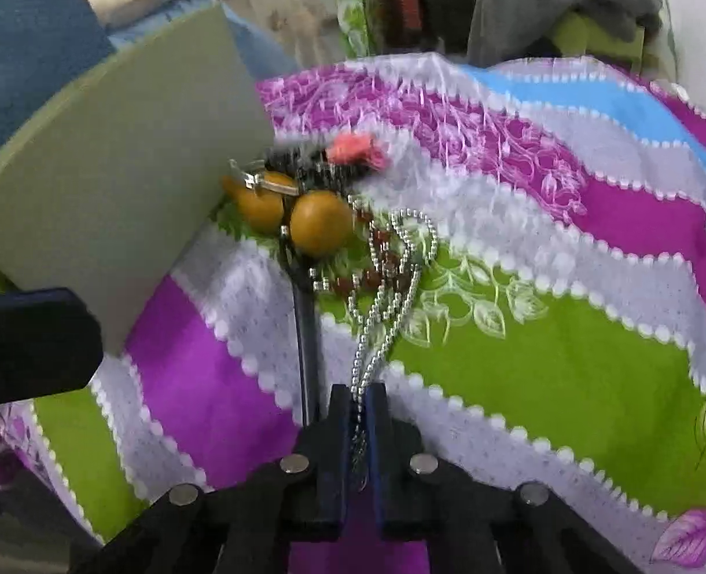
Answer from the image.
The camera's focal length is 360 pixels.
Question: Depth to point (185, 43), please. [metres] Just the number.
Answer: 0.137

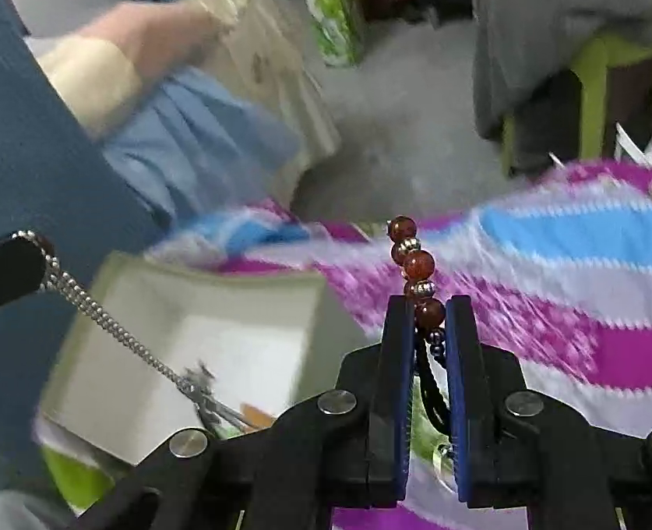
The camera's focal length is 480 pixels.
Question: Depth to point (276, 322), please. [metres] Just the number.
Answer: 0.452

